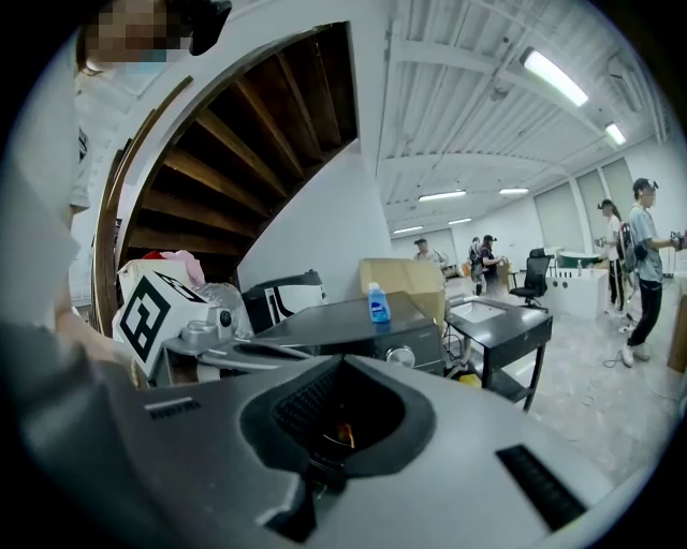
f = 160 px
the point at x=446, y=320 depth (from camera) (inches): 37
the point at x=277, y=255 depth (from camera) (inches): 61
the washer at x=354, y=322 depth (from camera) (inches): 18
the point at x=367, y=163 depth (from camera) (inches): 67
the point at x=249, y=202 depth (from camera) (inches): 47
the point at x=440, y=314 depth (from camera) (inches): 34
